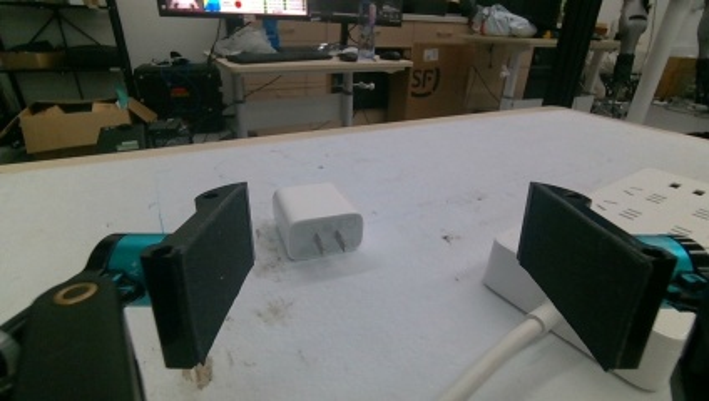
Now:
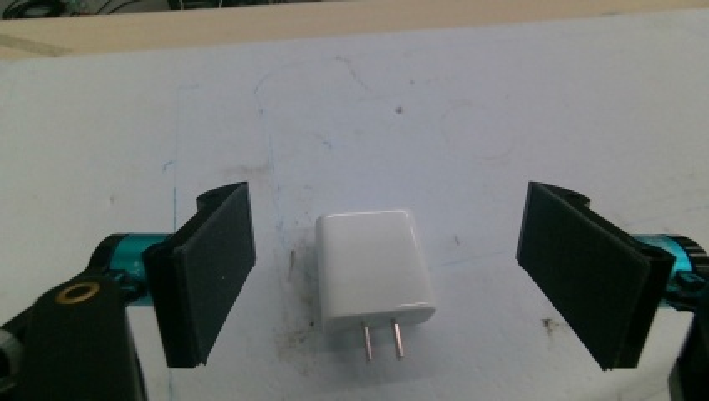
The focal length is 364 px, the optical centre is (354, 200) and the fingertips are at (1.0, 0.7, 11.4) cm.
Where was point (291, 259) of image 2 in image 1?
[257, 233]
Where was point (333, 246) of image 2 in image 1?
[287, 198]
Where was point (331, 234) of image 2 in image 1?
[284, 195]
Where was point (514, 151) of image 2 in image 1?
[403, 175]
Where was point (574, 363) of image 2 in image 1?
[468, 251]
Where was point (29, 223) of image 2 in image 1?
[35, 243]
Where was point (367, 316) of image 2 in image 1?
[317, 223]
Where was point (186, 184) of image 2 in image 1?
[169, 211]
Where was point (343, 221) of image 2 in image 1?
[291, 190]
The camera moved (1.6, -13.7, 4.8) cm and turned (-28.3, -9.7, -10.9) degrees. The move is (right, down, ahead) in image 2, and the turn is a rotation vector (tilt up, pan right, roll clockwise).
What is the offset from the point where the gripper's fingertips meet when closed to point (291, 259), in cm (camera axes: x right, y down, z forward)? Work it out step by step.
In image 1: (257, 233)
Lens distortion: small
With the camera's turn undone = (257, 233) rotated by (28.3, 9.7, 10.9) degrees = (329, 32)
Disparity in y = 32 - 259 = -227 px
Pixels from centre = 32 - 200 = -168 px
Depth = (focal length * move down - pixels from centre * move ahead) / disparity = (364 * (-13.7) - (-168) * 4.8) / (-227) = (-4986.8 - (-806.4)) / (-227) = -4180.4 / (-227) = 18.4 cm
Right of the camera = (x - centre x) * depth / focal length = (291 - 354) * 18.4 / 364 = -3.2 cm
Down from the camera = (y - centre y) * depth / focal length = (259 - 200) * 18.4 / 364 = 3.0 cm
Offset = (right, down, depth) - fingertips = (-3.2, 3.0, 18.4) - (1.0, 0.7, 11.4) = (-4.2, 2.3, 7.0) cm
Between the fingers? no
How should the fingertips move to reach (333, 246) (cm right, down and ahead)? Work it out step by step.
In image 1: (287, 198)
Lens distortion: small
With the camera's turn undone = (287, 198) rotated by (28.3, 9.7, 10.9) degrees = (366, -5)
Disparity in y = -5 - 246 = -251 px
Pixels from centre = -5 - 200 = -205 px
Depth = (focal length * move down - pixels from centre * move ahead) / disparity = (364 * (-13.7) - (-205) * 4.8) / (-251) = (-4986.8 - (-984)) / (-251) = -4002.8 / (-251) = 15.9 cm
Right of the camera = (x - centre x) * depth / focal length = (333 - 354) * 15.9 / 364 = -0.9 cm
Down from the camera = (y - centre y) * depth / focal length = (246 - 200) * 15.9 / 364 = 2.0 cm
Offset = (right, down, depth) - fingertips = (-0.9, 2.0, 15.9) - (1.0, 0.7, 11.4) = (-1.9, 1.3, 4.5) cm
Between the fingers? no
